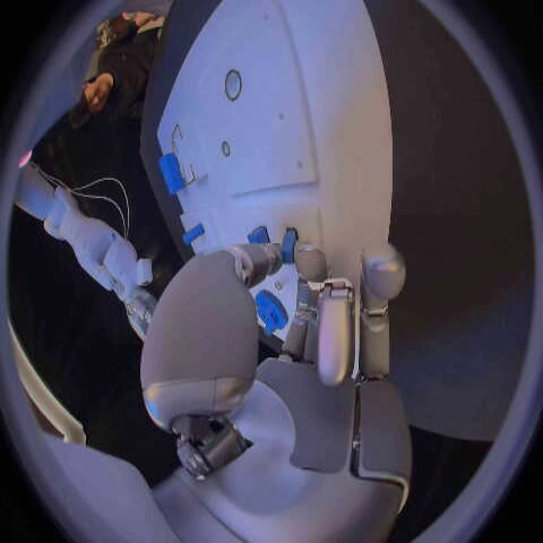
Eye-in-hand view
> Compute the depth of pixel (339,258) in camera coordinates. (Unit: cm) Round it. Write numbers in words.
Twelve centimetres.
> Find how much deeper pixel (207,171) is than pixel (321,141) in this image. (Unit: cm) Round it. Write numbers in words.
Nine centimetres.
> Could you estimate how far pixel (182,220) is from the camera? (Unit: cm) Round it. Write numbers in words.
Thirty-one centimetres.
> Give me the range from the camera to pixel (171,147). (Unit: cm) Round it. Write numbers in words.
Twenty centimetres.
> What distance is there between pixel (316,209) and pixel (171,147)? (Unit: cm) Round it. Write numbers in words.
Twenty-seven centimetres.
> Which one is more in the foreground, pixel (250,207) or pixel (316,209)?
Pixel (316,209).
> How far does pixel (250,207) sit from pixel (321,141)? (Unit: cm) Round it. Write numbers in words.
Nine centimetres.
